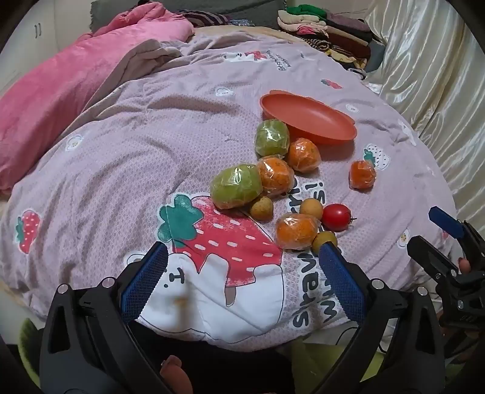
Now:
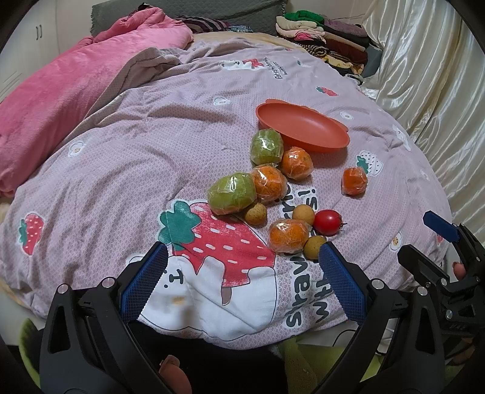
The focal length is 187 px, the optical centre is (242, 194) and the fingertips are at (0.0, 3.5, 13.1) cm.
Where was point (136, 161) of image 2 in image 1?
[135, 154]
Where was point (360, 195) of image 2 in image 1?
[368, 189]
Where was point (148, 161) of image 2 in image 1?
[148, 153]
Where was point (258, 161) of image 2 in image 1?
[263, 152]
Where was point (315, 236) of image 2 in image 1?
[323, 232]
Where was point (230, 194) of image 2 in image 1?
[235, 187]
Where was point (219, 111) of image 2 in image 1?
[222, 101]
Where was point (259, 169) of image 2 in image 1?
[265, 161]
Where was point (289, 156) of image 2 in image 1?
[295, 147]
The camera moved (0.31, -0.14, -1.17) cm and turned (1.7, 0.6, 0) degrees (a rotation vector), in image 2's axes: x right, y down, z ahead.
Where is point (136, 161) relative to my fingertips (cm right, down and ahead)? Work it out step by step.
Same point in image 1: (135, 154)
Lens distortion: too large to triangulate
Depth ≈ 19.5 cm
Right of the camera ≈ -12.7 cm
Down from the camera ≈ -3.8 cm
Offset = (right, down, depth) − fingertips = (-12.7, -3.8, 19.5) − (0.0, 3.5, 13.1) = (-12.7, -7.3, 6.4) cm
Between the fingers? no
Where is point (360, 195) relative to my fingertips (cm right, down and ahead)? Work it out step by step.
Same point in image 1: (368, 189)
Lens distortion: too large to triangulate
Depth ≈ 22.8 cm
Right of the camera ≈ 16.8 cm
Down from the camera ≈ 0.2 cm
Offset = (right, down, depth) − fingertips = (16.8, 0.2, 22.8) − (0.0, 3.5, 13.1) = (16.8, -3.3, 9.7) cm
Between the fingers? no
